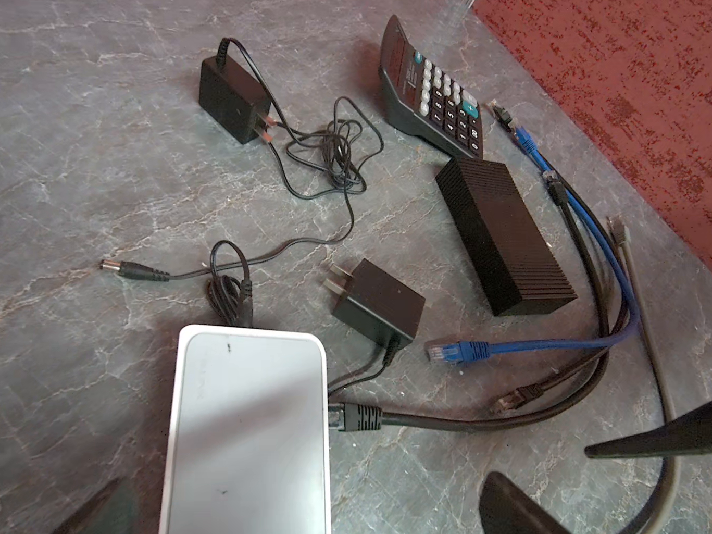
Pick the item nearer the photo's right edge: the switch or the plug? the plug
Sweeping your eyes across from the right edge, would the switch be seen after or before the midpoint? after
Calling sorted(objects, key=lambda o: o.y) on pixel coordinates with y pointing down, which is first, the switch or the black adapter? the black adapter
